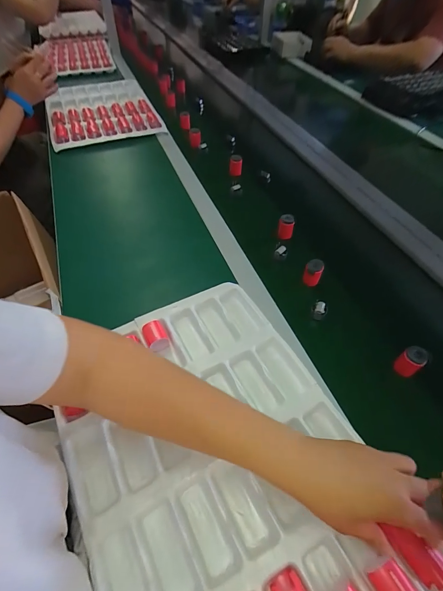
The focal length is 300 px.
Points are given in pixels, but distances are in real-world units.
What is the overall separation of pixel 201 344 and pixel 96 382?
0.180 meters

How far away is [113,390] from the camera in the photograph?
0.294m

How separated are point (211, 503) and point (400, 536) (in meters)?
0.195

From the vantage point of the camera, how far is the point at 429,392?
2.948ft

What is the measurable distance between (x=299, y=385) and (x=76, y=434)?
29.1 centimetres

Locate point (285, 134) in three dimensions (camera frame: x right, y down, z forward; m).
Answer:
(0.195, -0.490, 0.955)

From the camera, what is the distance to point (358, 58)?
1.224m

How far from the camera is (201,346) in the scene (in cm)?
44.4

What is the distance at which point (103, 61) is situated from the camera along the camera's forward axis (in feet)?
4.122

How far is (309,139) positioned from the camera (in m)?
0.896

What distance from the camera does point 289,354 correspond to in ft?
1.424

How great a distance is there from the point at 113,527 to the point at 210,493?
0.106m

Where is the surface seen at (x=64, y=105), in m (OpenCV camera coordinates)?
(-0.504, -0.605, 0.982)

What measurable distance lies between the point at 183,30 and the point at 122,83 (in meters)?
1.194

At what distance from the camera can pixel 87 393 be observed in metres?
0.295

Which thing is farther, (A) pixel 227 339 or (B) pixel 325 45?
(B) pixel 325 45

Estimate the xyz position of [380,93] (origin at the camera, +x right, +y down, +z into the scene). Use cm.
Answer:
(54.1, -68.6, 107.8)

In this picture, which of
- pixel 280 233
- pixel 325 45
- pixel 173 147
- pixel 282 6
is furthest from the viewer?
pixel 282 6

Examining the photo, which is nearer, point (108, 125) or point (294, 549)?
point (294, 549)

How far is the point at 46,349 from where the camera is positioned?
24.0 centimetres

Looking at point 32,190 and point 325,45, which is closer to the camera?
point 32,190

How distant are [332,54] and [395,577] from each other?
1677 mm

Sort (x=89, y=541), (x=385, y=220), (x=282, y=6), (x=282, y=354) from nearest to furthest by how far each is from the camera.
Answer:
1. (x=89, y=541)
2. (x=282, y=354)
3. (x=385, y=220)
4. (x=282, y=6)
